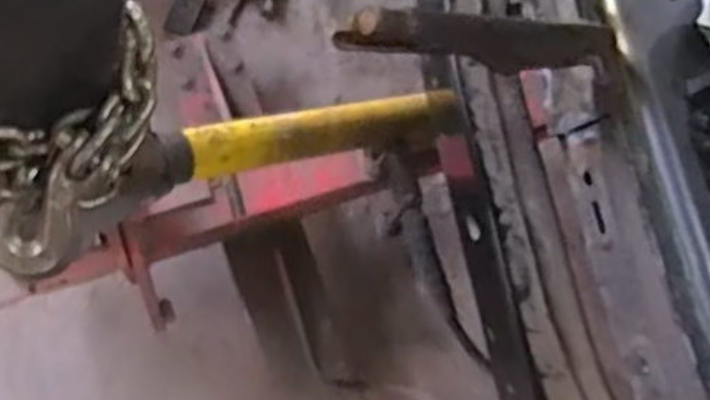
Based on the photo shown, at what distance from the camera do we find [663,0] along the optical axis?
613 millimetres

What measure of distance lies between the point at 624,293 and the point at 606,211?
5.6 cm

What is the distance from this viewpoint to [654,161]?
22.89 inches

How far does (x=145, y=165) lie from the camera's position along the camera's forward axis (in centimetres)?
81.0

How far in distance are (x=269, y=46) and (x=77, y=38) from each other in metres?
1.020

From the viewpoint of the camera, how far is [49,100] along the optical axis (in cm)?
52.2

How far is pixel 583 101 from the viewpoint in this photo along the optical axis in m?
0.620

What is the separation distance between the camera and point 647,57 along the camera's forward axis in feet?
1.972

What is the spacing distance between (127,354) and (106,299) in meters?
0.090

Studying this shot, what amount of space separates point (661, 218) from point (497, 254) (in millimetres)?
141

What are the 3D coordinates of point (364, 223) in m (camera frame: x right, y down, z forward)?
(0.010, 0.035, 1.363)

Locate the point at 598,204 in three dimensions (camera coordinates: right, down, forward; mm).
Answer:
(163, 1, 623)

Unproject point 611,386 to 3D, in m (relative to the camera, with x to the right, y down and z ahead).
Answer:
(0.177, 0.130, 0.655)

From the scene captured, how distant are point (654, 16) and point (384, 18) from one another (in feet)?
0.800

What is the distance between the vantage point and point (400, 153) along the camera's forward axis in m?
1.070

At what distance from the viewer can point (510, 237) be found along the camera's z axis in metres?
0.674

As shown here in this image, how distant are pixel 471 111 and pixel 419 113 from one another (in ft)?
1.102

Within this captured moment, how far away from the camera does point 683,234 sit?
22.61 inches
